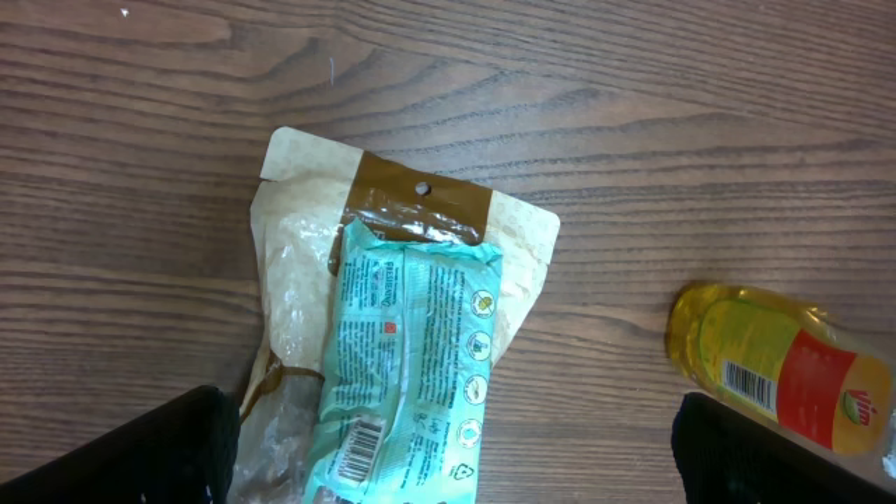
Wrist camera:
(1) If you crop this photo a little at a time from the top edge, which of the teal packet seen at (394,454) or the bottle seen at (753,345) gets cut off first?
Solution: The bottle
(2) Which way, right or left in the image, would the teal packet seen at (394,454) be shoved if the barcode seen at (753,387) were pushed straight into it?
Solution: Left
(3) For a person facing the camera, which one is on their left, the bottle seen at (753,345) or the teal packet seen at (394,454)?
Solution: The bottle
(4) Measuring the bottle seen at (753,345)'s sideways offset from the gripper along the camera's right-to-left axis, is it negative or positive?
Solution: Negative
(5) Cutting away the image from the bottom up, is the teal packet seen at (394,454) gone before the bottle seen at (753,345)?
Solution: Yes
